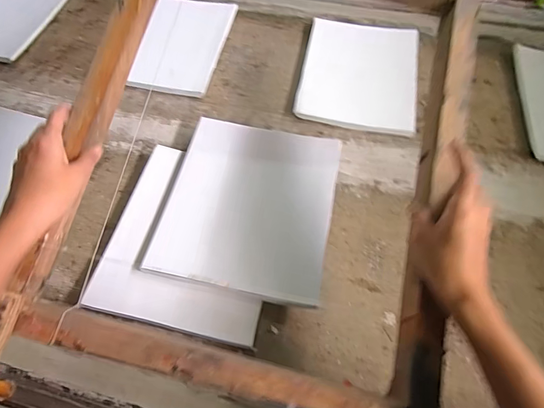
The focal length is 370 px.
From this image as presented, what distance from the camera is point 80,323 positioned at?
0.308m

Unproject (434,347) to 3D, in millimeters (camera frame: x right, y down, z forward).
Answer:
(141, 126, 343)

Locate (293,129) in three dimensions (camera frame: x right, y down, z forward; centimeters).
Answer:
(3.2, -12.6, 62.9)

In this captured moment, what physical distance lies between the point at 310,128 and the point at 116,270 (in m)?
0.383

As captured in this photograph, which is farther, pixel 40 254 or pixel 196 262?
pixel 196 262

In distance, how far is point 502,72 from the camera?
2.384 feet

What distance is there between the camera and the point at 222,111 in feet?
2.126

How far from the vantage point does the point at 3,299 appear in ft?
0.946

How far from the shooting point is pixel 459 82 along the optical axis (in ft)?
1.396

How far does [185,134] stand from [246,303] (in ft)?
1.019

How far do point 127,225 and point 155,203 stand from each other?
0.161ft

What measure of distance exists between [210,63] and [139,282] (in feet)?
1.479

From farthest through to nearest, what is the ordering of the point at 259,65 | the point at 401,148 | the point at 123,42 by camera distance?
the point at 259,65
the point at 401,148
the point at 123,42

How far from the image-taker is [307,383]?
327 millimetres

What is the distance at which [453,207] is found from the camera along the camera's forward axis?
0.343 meters

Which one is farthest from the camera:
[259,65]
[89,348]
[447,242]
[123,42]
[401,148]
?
[259,65]

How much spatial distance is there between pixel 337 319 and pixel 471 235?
202 mm

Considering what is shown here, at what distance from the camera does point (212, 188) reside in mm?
527

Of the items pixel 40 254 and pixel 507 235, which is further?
pixel 507 235

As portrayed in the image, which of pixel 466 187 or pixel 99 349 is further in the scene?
pixel 466 187

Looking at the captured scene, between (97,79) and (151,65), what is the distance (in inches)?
11.90

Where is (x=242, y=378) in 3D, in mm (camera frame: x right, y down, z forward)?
(-27, 150, 317)

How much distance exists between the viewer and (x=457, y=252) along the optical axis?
0.328 metres
